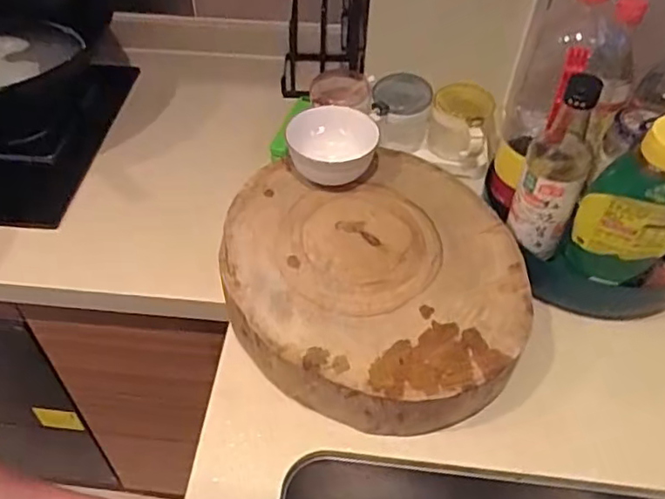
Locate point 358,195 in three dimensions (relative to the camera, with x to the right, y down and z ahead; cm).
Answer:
(3.1, -6.5, 71.9)

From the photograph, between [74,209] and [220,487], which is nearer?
[220,487]

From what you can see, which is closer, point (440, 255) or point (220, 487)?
point (220, 487)

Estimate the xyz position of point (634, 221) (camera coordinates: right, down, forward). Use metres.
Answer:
(0.288, -0.027, 0.582)

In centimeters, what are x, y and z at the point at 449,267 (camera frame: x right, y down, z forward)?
(12.6, 1.9, 65.2)

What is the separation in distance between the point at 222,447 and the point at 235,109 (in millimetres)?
562

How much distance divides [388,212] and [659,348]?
1.120ft

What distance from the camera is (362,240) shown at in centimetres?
67.7

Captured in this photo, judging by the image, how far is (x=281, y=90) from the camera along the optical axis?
0.95 m

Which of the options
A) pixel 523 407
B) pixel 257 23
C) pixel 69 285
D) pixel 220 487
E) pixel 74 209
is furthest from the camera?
pixel 257 23

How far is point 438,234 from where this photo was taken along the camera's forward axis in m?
0.69

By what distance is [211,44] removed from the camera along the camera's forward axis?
1012 mm

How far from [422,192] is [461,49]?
1.769 ft

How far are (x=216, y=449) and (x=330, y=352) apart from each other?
0.519 feet

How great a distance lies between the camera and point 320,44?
99.9 centimetres

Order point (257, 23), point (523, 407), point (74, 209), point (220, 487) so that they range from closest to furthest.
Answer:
point (220, 487), point (523, 407), point (74, 209), point (257, 23)

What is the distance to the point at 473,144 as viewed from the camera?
0.81 meters

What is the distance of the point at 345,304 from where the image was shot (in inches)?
24.19

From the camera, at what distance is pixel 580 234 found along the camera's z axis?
62.6 cm

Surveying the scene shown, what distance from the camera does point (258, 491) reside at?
1.884ft

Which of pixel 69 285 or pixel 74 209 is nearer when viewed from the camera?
pixel 69 285

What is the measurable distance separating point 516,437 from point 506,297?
140mm

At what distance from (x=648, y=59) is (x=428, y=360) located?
1.579ft
